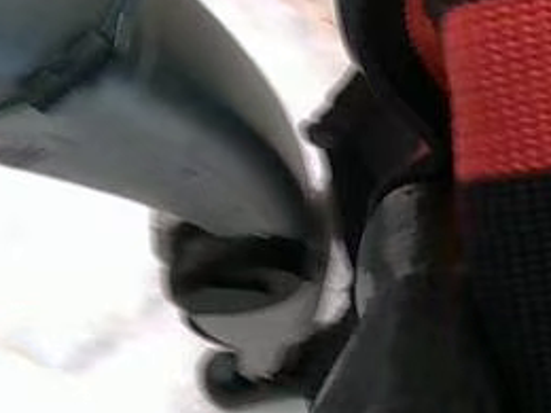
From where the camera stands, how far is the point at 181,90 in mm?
322

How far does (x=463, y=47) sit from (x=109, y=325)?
83.0 centimetres

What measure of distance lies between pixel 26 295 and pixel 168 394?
18.0 centimetres

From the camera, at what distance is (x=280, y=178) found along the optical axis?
39.5cm

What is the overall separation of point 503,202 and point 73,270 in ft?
2.828

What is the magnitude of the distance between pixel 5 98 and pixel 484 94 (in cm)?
25.2

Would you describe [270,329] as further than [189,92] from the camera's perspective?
Yes

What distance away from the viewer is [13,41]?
0.907ft

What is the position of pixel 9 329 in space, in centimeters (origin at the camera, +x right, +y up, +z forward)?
(-24.9, -11.7, 88.3)

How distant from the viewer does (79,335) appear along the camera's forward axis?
86.5 centimetres

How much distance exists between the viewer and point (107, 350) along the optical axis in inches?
33.60

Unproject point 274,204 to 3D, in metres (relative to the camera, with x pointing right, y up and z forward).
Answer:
(0.001, 0.001, 0.402)

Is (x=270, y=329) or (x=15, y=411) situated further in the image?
(x=15, y=411)

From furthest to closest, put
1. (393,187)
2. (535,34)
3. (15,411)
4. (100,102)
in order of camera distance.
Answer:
(15,411) → (100,102) → (393,187) → (535,34)

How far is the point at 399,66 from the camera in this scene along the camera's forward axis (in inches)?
3.26

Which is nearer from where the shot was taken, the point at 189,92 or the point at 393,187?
the point at 393,187

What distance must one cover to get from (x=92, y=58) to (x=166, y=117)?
0.149ft

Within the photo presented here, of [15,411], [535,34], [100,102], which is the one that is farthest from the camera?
[15,411]

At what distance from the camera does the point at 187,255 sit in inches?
17.15

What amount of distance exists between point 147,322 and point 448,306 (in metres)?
0.811

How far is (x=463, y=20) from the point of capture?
2.34 inches

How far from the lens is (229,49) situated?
13.70 inches

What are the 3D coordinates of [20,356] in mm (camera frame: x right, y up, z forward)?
(-235, -142, 869)
